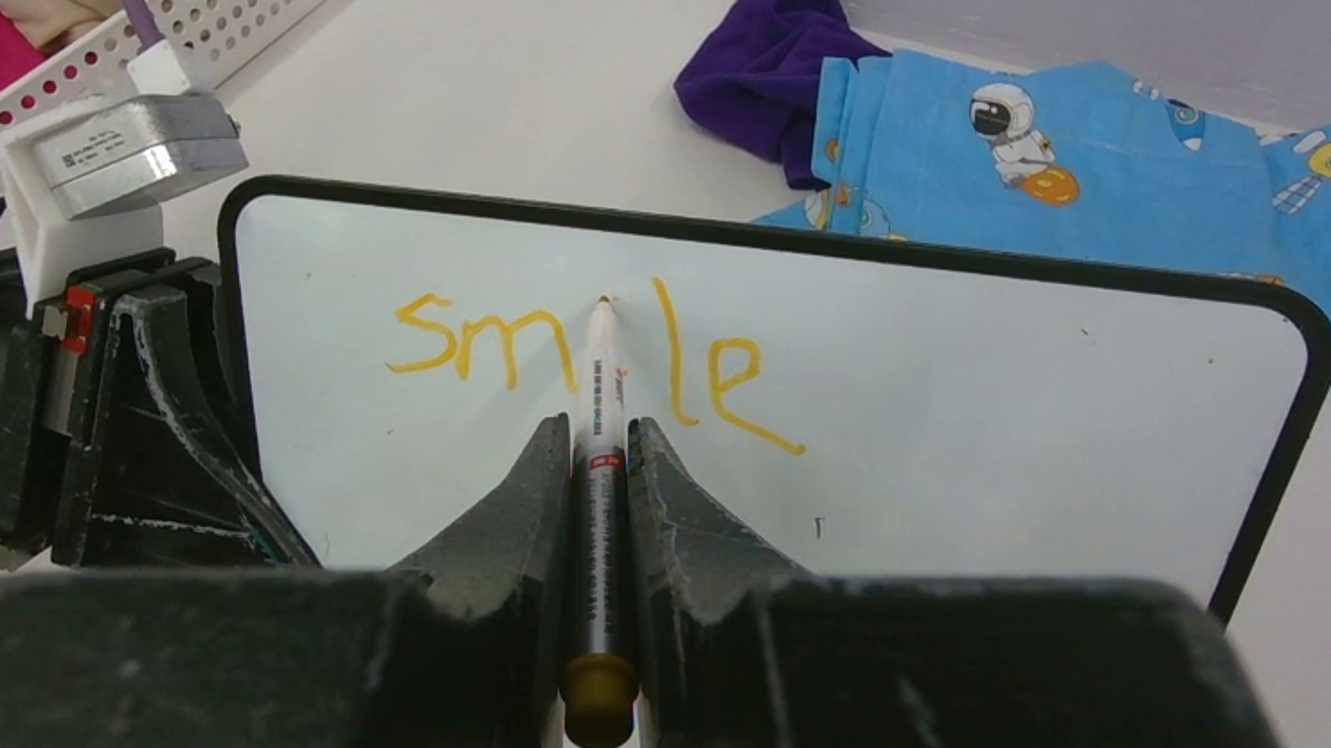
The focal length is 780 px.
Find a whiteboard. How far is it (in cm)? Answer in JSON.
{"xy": [1008, 414], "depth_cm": 20.1}
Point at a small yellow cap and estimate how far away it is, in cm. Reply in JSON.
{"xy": [599, 684], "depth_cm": 8.9}
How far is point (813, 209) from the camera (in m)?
0.46
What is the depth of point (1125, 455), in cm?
19.7
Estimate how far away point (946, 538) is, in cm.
21.7
